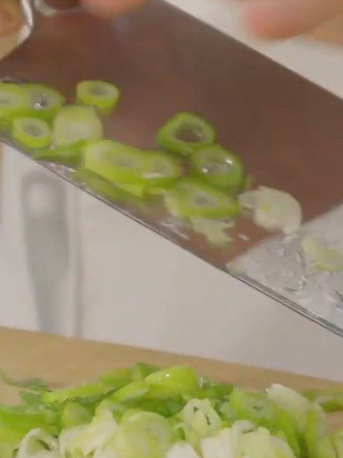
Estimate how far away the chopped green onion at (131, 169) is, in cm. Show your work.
Edges: (82, 152), (180, 176)
Physical size ≈ 2.7 cm
Apparent size = sqrt((180 - 82)^2 + (176 - 152)^2) = 101 px
Focal length ≈ 2650 px
Depth = focal length * physical size / apparent size = 2650 * 2.7 / 101 = 70.8 cm
